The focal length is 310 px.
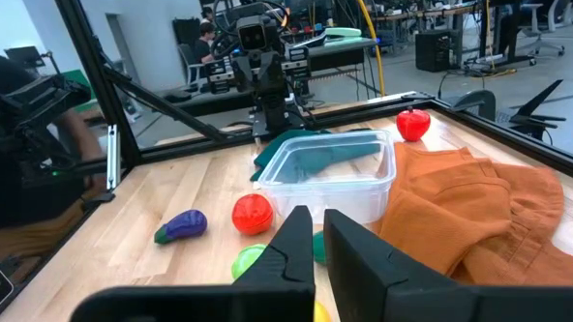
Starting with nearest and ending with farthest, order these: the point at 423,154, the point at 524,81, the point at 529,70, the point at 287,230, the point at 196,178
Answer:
the point at 287,230, the point at 423,154, the point at 196,178, the point at 524,81, the point at 529,70

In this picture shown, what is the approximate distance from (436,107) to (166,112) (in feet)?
2.019

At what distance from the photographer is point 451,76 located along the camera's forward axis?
4.034 metres

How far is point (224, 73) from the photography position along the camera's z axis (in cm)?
57.7

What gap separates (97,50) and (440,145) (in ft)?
2.310

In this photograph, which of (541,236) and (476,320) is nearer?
(476,320)

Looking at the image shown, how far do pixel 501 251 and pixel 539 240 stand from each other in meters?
0.064

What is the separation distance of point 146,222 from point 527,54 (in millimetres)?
5215

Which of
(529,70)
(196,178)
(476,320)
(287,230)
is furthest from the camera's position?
(529,70)

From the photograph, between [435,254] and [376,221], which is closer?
[435,254]

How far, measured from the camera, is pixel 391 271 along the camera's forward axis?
6.5cm

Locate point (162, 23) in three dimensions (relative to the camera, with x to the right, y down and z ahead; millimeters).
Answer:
(-1785, -1969, 4537)

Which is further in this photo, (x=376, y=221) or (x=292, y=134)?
(x=292, y=134)

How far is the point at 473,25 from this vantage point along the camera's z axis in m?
4.154

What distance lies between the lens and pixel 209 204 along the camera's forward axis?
1.693 ft

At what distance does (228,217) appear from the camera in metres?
0.470

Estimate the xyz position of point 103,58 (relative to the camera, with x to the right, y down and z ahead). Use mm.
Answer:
(-390, -218, 669)

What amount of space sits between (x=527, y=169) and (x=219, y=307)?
1.644 feet

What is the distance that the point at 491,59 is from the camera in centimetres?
391.0

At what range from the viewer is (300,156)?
0.517 meters

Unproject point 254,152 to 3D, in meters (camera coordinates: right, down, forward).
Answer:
(-0.071, -0.019, 0.694)

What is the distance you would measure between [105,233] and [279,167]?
0.296m

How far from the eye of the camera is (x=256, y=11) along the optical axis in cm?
58.6
